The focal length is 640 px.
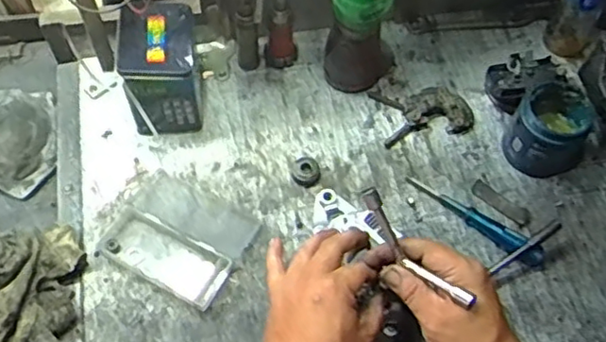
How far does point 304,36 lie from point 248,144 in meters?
0.229

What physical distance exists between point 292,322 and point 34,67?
69.9 centimetres

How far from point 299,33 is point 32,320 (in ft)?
1.904

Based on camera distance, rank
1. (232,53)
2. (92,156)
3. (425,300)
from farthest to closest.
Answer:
(232,53) > (92,156) > (425,300)

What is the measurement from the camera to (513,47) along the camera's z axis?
104.1cm

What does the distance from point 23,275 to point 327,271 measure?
383 millimetres

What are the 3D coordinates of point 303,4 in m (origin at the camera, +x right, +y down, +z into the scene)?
(0.001, -0.256, 0.986)

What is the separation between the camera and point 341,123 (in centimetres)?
93.6

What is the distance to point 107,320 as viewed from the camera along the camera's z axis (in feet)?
2.539

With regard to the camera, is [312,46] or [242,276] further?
[312,46]

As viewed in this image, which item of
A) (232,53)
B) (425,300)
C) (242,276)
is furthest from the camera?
(232,53)

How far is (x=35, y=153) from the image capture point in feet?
3.031

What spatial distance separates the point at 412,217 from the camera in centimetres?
85.4

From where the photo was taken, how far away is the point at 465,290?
1.732 feet

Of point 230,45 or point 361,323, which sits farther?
point 230,45

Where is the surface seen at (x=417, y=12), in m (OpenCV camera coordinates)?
(0.186, -0.256, 1.038)

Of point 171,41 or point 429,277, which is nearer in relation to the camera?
point 429,277

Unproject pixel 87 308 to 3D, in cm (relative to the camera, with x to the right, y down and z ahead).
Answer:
(-26.3, 16.7, 78.2)

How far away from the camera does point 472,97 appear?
37.80 inches

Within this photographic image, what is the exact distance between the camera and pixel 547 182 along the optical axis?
2.913 ft

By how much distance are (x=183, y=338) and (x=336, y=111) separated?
389 millimetres

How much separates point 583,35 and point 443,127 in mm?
285

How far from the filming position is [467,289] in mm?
529
